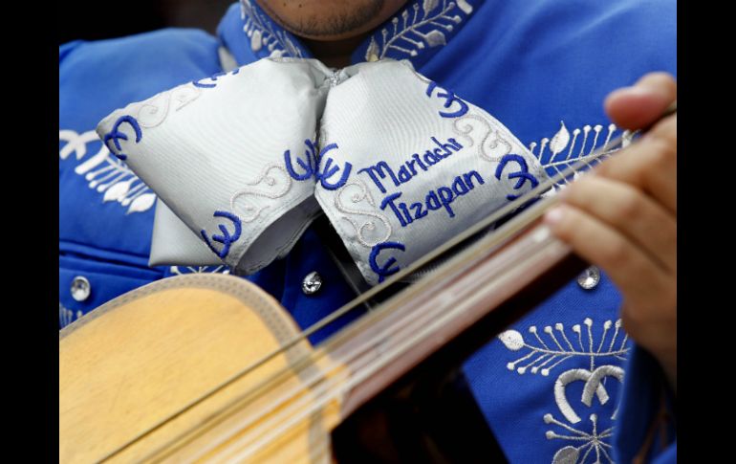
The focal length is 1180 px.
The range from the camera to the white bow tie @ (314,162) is 74.0 cm.
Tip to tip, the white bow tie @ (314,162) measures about 27.0 cm.
